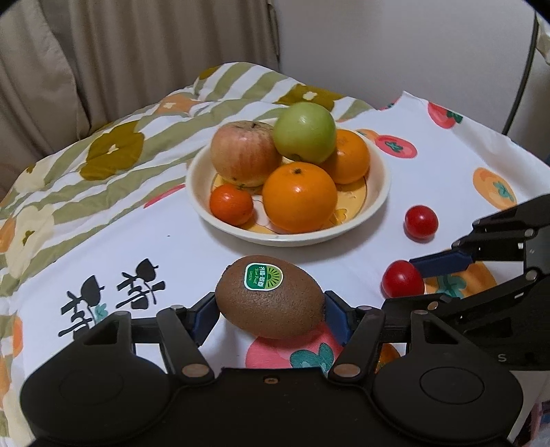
Operator: Test: the brown kiwi width greater than 8 cm?
Robot: no
Operator: Checking: how far is the cream bowl from my camera right now? In centimetres, please. Digits only.
Robot: 21.4
